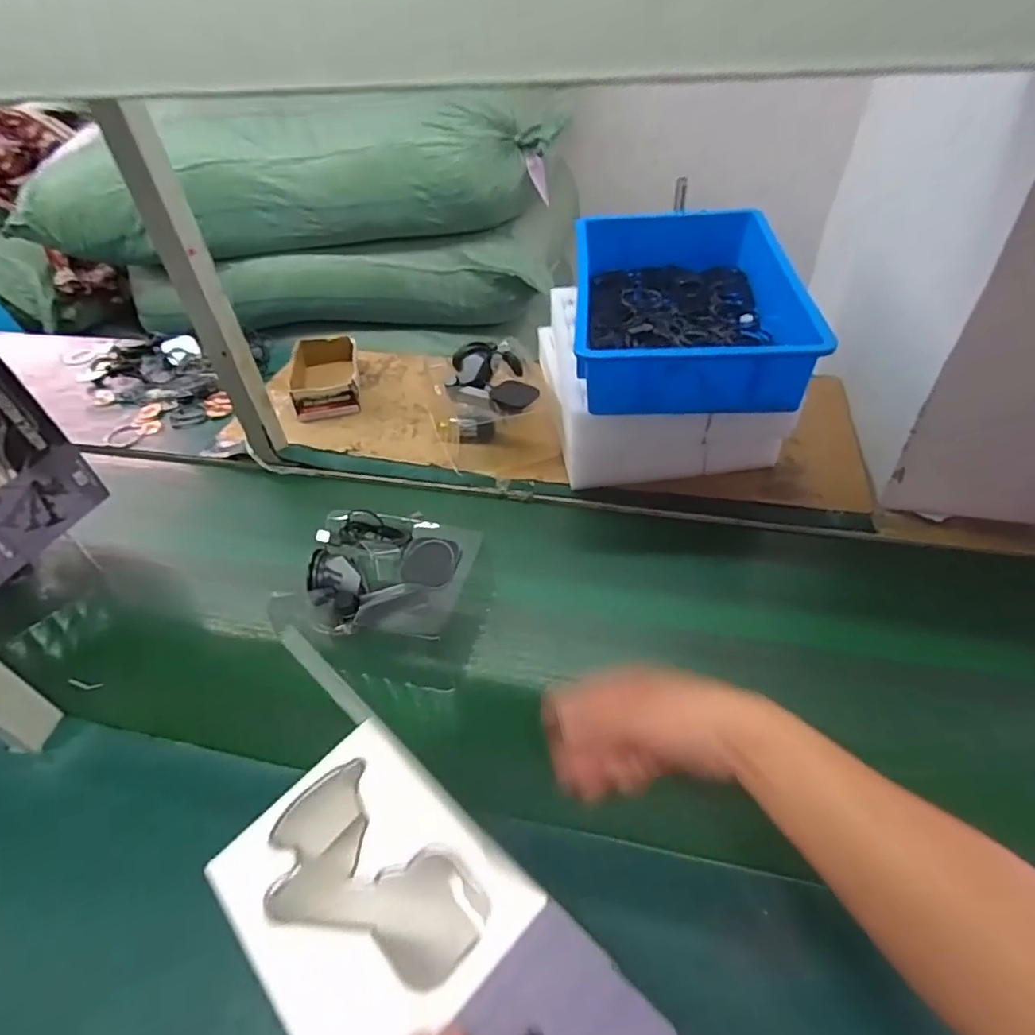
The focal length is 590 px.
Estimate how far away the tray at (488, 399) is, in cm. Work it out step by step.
Endpoints: (435, 392), (542, 392)
True size ≈ 15.8 cm
Apparent size = 542 − 435 = 107 px
Distance = focal length × true size / apparent size = 590 × 15.8 / 107 = 87.1 cm
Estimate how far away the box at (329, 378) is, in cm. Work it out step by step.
Endpoints: (324, 337), (324, 419)
True size ≈ 13.9 cm
Apparent size = 419 − 337 = 82 px
Distance = focal length × true size / apparent size = 590 × 13.9 / 82 = 100.0 cm
